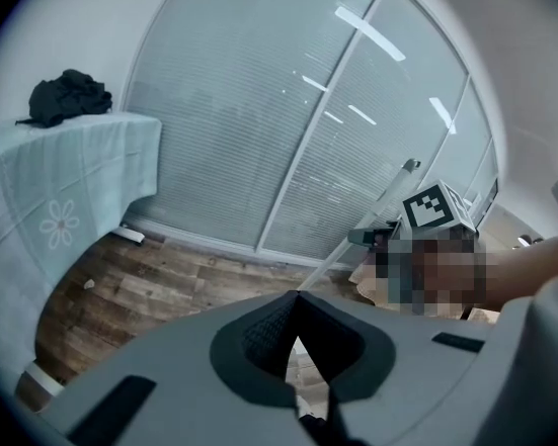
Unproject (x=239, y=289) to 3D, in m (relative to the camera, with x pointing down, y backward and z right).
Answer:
(0.415, -0.912, -0.250)

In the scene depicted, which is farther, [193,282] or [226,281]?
[226,281]

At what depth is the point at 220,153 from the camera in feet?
2.556

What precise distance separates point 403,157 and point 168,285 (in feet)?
5.707

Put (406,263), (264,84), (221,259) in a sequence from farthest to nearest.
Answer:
(221,259) > (264,84) > (406,263)

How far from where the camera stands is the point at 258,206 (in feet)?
3.238

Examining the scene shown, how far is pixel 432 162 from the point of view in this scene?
34.42 inches

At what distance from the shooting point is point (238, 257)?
44.17 inches

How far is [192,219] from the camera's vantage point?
989 millimetres

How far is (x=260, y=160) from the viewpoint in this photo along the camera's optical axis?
32.46 inches

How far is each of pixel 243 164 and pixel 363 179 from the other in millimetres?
789

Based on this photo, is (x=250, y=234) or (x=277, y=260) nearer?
(x=250, y=234)

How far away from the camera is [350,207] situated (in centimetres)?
105.9

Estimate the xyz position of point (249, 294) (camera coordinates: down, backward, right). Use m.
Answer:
(0.447, -0.909, -0.187)

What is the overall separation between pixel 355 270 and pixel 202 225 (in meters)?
1.169

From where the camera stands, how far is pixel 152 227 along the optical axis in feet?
3.141

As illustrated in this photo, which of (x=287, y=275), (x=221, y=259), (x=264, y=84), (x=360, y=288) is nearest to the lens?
(x=264, y=84)

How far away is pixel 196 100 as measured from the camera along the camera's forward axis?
23.99 inches

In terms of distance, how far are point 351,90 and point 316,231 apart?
0.965 m

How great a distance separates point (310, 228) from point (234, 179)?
2.067 ft

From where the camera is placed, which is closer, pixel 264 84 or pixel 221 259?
pixel 264 84

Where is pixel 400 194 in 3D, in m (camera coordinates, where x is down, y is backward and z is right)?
(-0.233, -1.038, 1.008)

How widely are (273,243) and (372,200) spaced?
2.719ft
